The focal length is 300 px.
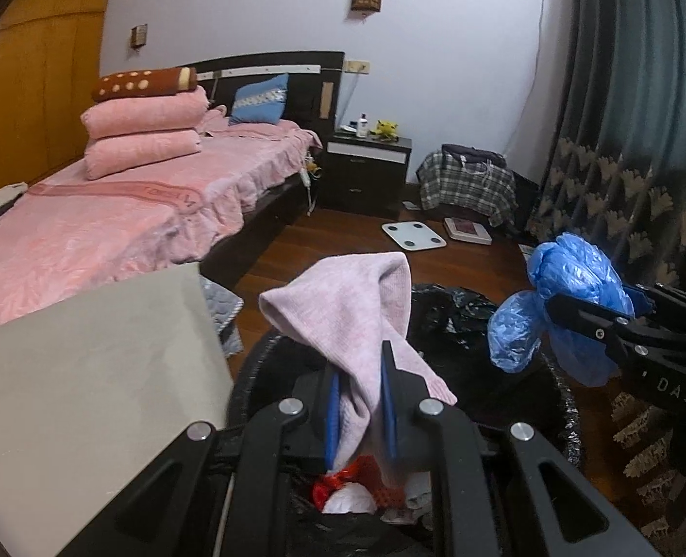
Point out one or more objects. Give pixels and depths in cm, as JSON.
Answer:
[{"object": "pink cloth", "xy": [348, 310], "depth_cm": 11.4}, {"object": "black-lined trash bin", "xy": [560, 396], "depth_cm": 22.4}]

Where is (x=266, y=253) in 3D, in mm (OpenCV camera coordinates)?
(-359, -117, 1374)

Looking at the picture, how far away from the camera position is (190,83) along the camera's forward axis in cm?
99.9

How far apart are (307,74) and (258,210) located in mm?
1181

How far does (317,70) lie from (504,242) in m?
1.686

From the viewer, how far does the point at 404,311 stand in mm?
145

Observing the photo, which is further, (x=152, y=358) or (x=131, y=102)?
(x=131, y=102)

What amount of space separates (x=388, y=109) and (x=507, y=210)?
102.5cm

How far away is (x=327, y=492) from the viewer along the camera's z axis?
25.8 centimetres

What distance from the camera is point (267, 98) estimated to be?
5.269 feet

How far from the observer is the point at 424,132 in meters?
1.773

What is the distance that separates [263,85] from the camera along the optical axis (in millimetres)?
1632

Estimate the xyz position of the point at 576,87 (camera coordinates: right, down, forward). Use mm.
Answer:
(1293, -1093, 1020)

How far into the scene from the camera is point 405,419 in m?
0.074

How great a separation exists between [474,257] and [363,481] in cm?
146.0

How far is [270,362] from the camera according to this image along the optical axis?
277 mm

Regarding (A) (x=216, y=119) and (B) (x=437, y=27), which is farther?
(A) (x=216, y=119)

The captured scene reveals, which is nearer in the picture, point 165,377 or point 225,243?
point 165,377
